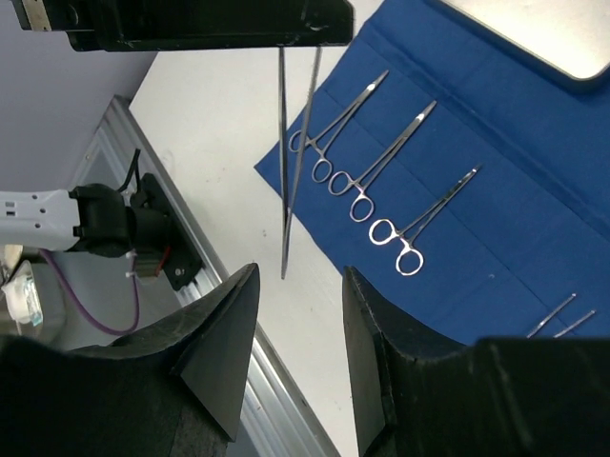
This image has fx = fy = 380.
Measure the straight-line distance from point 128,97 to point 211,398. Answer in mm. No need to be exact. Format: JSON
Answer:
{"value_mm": 757}
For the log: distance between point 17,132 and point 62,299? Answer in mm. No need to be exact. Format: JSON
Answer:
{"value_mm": 322}
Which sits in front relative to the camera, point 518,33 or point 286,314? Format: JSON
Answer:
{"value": "point 518,33"}
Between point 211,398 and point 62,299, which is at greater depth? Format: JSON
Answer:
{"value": "point 62,299"}
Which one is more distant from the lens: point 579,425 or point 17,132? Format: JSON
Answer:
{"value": "point 17,132"}
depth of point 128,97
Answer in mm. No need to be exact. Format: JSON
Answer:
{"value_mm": 705}
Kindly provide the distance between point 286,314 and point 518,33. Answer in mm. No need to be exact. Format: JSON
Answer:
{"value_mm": 371}
